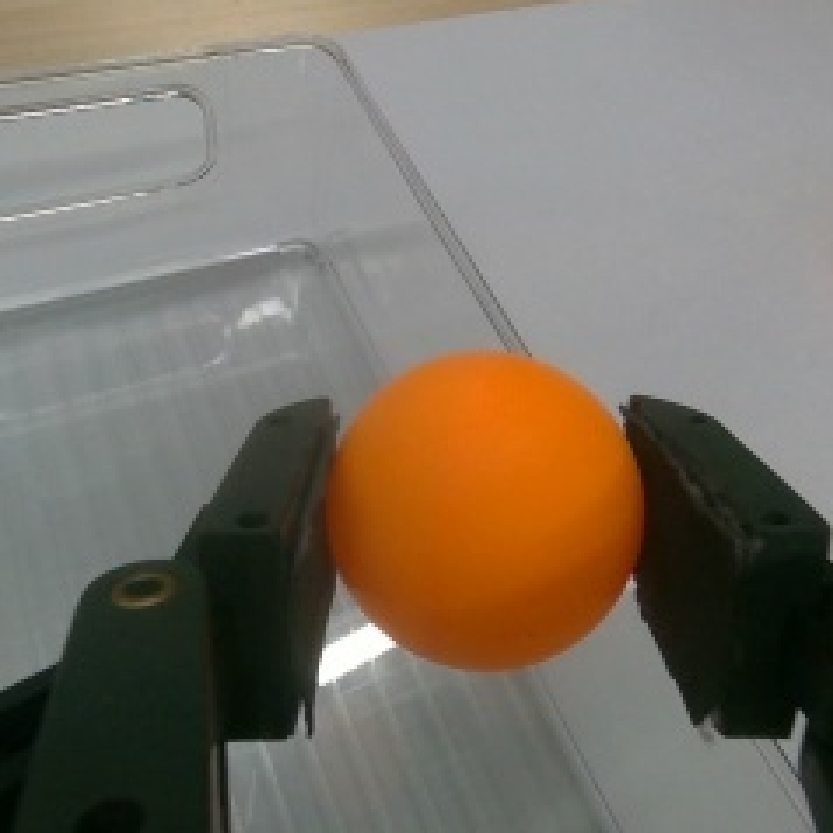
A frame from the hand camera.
Question: What's the actual width across the orange table tennis ball near (484, 491)?
Answer: 3.3 centimeters

Question: Estimate how far from the lens the orange table tennis ball near (484, 491) is.
Answer: 7.1 centimeters

